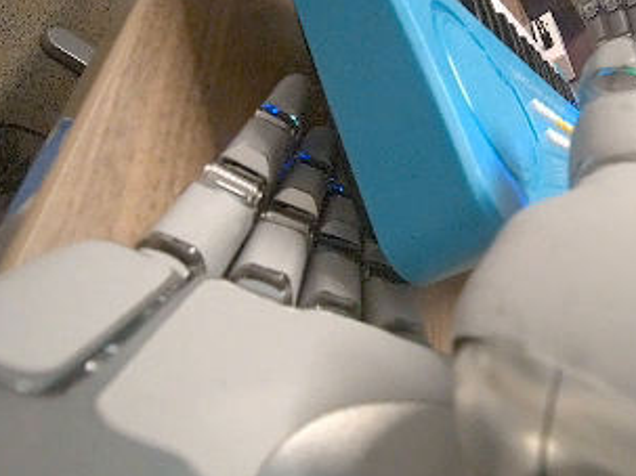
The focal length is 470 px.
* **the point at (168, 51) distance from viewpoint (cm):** 16.7
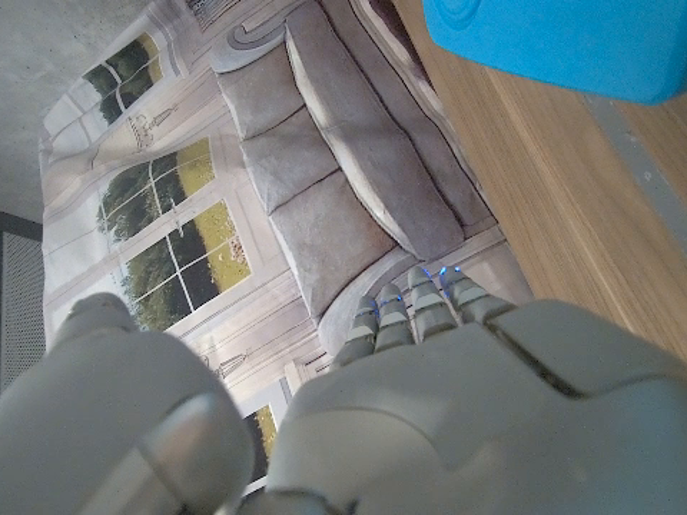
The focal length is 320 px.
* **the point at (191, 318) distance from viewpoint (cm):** 56.9
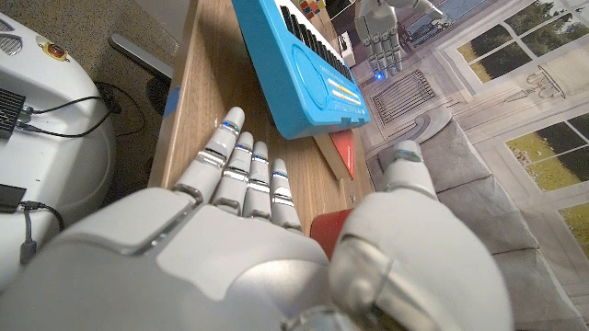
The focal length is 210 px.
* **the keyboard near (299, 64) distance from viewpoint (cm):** 20.3
